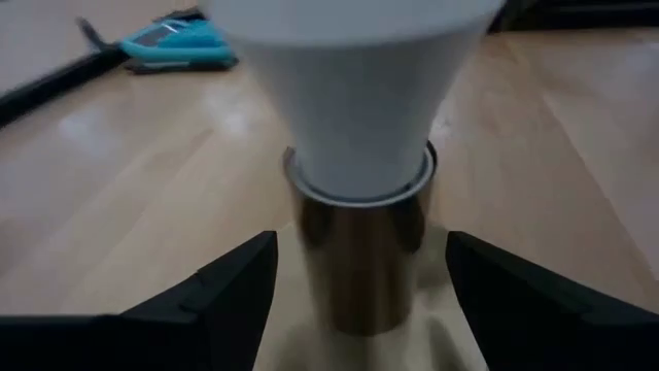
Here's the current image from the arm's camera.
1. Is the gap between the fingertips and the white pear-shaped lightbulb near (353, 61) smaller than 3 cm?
No
